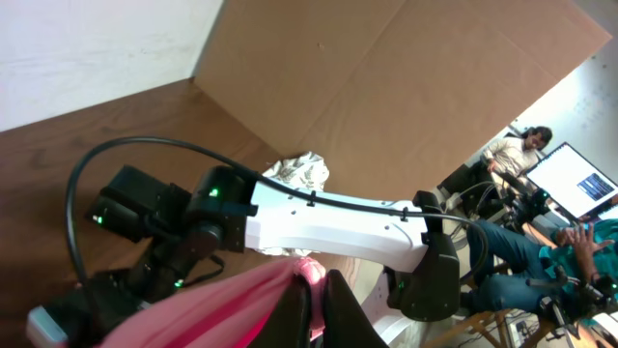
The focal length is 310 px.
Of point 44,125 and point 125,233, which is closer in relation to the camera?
point 125,233

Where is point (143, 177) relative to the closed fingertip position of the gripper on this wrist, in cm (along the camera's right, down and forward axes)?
(-17.5, -3.1, 23.1)

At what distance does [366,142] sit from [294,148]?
23.7 cm

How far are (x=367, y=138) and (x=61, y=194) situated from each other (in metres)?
0.743

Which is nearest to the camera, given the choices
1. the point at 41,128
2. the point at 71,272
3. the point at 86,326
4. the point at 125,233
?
the point at 86,326

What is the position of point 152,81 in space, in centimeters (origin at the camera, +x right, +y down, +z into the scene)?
(-45.8, -26.6, 89.4)

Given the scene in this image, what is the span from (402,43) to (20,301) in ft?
2.970

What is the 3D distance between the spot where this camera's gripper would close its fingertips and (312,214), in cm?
21.8

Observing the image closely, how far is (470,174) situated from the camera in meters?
3.168

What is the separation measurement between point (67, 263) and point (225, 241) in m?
0.387

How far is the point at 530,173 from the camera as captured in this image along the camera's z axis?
9.980 feet

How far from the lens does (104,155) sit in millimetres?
684

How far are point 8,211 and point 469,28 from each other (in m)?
0.997

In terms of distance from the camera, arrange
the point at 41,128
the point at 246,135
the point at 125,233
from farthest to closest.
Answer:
the point at 246,135, the point at 41,128, the point at 125,233

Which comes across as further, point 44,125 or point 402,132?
point 402,132

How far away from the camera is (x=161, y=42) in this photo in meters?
0.809

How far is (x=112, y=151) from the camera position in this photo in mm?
701

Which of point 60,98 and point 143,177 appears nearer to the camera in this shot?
point 143,177

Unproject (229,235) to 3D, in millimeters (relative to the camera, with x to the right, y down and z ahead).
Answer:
(-81, 59, 307)

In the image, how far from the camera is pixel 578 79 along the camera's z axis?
2850 millimetres

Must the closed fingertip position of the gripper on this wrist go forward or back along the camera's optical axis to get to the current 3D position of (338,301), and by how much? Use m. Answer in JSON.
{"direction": "back", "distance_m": 0.024}

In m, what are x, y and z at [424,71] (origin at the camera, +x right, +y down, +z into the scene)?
(0.292, -0.268, 0.811)

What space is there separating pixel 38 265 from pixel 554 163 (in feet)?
12.123

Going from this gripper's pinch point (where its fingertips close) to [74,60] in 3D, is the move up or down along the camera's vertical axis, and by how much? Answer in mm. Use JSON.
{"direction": "up", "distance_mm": 263}

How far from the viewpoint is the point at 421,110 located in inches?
33.56

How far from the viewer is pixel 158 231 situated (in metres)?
0.319

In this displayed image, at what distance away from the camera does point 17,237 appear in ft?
1.640
